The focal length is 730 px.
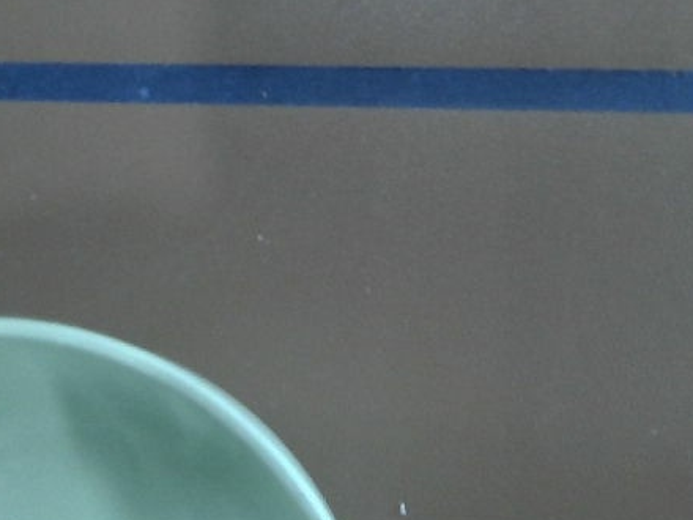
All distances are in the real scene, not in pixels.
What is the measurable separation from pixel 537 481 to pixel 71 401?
0.358ft

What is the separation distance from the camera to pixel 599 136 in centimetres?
17.0

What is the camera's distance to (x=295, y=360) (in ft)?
0.568

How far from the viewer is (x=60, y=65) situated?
0.180 metres

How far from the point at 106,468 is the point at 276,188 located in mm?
77

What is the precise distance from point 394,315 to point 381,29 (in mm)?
69

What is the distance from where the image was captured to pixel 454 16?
0.568 ft

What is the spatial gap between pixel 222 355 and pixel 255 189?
1.60 inches

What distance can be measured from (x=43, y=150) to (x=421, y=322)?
0.335ft

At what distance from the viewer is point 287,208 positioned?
175 millimetres

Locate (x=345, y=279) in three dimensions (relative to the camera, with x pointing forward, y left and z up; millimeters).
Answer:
(173, 0, -5)

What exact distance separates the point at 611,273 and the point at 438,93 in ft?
0.190

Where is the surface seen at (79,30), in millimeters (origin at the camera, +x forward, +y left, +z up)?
(180, 66, 57)

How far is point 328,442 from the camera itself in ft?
0.563

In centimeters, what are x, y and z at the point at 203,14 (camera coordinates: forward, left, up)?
(17.8, 3.5, 6.0)

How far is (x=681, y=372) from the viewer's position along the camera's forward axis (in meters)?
0.166

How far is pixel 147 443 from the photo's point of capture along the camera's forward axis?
6.71 inches

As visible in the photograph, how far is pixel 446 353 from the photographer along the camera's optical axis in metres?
0.170
